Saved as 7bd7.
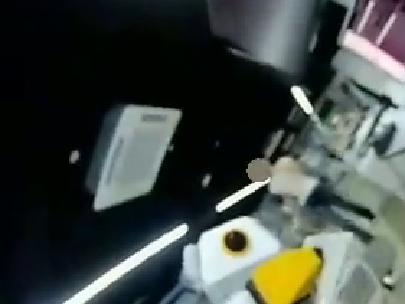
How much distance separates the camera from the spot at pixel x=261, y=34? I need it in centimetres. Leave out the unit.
83
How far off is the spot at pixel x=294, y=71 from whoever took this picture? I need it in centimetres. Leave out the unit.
88
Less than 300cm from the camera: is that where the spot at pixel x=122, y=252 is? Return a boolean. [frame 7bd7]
False
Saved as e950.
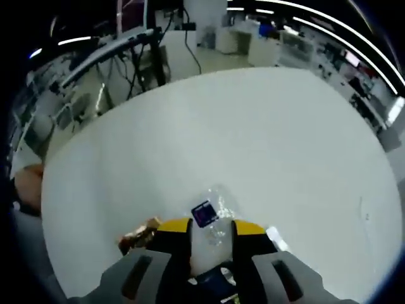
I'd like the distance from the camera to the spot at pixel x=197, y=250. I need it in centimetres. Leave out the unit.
11
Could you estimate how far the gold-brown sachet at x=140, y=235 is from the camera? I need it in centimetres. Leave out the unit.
11
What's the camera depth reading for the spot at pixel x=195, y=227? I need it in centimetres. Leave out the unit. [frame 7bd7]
500
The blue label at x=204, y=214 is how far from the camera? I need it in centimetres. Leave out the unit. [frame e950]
12
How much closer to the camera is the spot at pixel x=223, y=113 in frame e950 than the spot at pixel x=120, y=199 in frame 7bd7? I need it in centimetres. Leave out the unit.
258
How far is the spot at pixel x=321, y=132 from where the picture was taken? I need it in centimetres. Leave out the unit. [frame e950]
20
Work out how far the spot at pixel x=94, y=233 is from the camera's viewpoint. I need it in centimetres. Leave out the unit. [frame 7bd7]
314
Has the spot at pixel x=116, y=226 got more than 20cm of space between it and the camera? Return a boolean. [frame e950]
False
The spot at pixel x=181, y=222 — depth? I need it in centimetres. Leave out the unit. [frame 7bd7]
479
